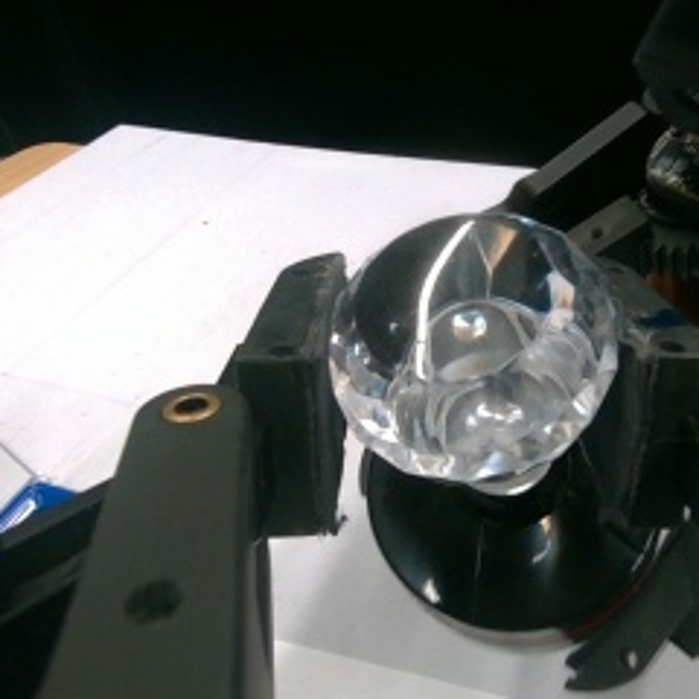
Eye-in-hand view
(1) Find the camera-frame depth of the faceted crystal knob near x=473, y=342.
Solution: 8.8 cm
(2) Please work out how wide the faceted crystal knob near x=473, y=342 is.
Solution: 4.1 cm
